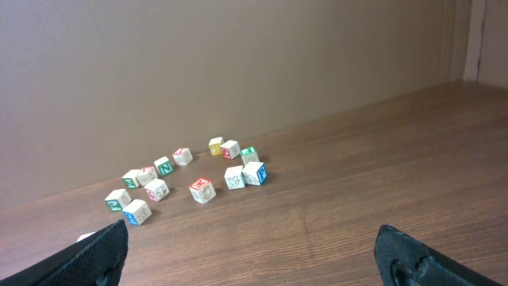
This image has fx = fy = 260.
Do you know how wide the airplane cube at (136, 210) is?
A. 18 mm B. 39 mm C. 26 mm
B
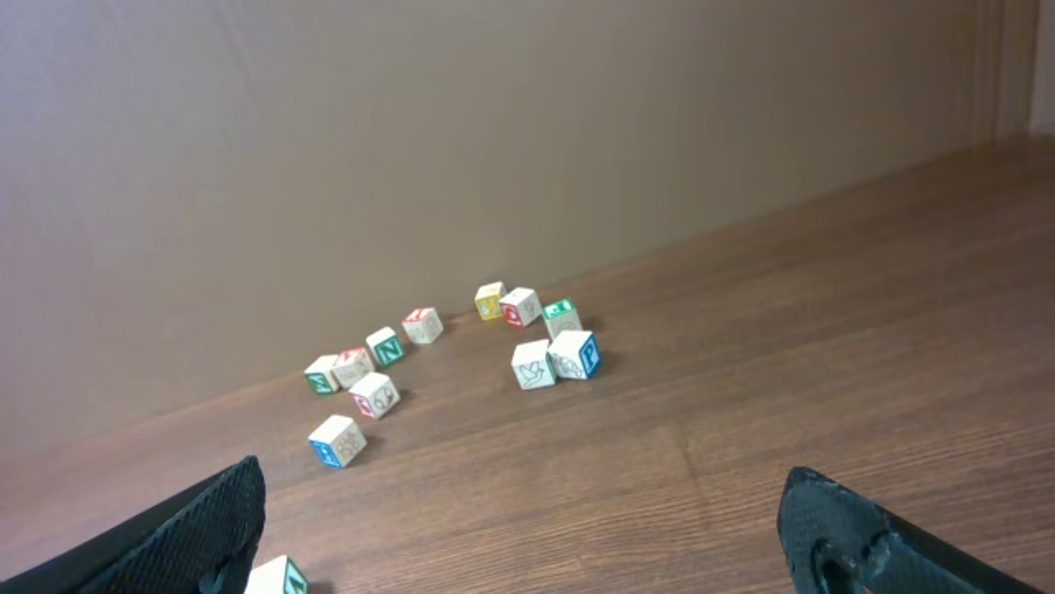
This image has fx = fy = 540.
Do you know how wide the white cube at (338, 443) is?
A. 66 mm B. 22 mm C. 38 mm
C
